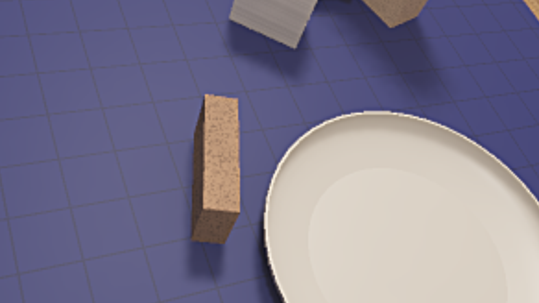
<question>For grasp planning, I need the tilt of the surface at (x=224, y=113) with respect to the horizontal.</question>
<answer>approx. 0°</answer>
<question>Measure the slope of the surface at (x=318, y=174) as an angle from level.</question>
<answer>approx. 16°</answer>
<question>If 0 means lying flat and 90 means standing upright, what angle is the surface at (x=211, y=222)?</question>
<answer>approx. 90°</answer>
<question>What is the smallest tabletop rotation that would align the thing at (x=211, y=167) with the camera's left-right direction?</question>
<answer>approx. 87°</answer>
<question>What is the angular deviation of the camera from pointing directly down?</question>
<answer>approx. 39°</answer>
